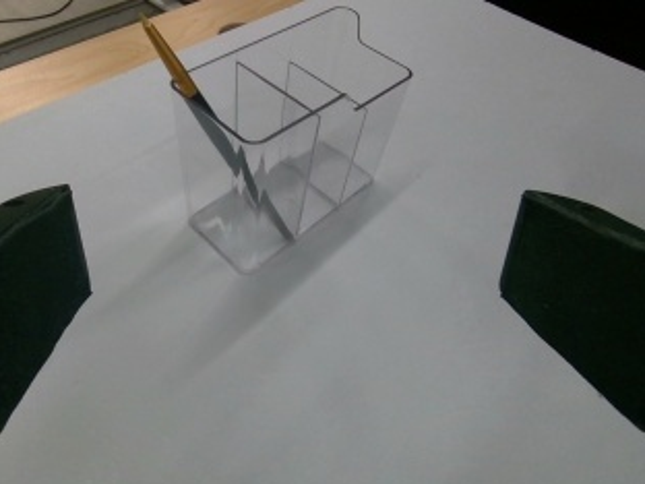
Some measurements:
In this image, the depth of the organizer is roughly 20 cm.
To fit around the organizer, the fingers should spread 14 cm.
